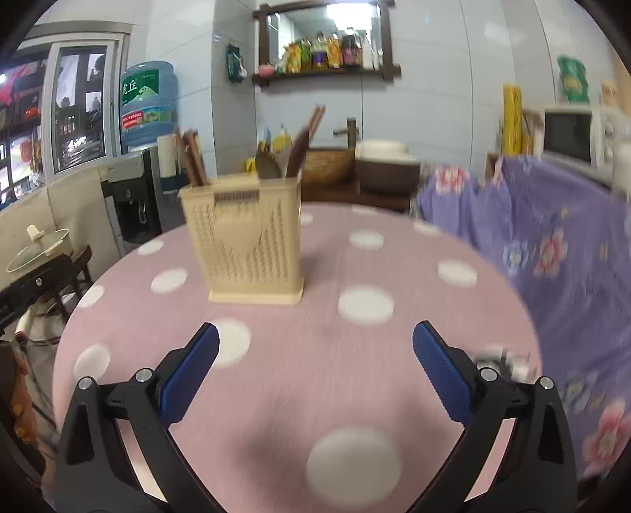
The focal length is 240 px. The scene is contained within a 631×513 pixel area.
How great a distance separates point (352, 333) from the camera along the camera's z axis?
0.259 meters

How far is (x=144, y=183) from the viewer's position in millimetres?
747

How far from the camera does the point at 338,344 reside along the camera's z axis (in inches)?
9.66

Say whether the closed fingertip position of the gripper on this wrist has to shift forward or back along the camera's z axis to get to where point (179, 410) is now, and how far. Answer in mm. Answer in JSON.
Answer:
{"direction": "back", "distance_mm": 67}

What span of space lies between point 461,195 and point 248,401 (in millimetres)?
801

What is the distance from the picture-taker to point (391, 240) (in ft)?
1.552

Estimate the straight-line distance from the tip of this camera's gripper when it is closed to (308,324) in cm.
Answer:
15.2

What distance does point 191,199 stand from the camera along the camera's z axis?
245mm

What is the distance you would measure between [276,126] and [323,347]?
126.1cm

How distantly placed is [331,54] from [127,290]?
1235 millimetres

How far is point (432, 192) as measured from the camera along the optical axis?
0.737 m

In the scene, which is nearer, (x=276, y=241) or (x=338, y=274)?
(x=276, y=241)

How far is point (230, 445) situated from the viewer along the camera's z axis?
0.141 m

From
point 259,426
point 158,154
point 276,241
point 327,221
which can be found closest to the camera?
point 259,426

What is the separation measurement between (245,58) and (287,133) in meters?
0.513

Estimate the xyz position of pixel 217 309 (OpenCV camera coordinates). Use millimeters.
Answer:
(-131, 73, 300)

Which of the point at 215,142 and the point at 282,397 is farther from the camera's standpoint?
the point at 215,142

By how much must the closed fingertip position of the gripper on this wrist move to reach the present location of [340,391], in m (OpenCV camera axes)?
(0.021, 0.087, 0.064)

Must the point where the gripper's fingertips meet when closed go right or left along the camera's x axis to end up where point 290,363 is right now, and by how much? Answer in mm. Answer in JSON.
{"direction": "left", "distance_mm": 26}

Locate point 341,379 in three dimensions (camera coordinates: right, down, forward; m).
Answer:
(0.024, 0.117, 0.205)

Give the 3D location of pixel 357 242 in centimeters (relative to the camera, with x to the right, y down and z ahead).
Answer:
(8.2, -2.5, 47.0)

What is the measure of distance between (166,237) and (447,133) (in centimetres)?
128.6

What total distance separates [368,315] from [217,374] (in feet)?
0.607

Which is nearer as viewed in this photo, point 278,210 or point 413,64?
point 278,210

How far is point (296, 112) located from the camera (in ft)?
3.714

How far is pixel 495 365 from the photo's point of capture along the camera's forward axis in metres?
0.188

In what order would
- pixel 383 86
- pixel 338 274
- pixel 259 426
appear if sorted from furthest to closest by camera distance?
pixel 383 86, pixel 338 274, pixel 259 426
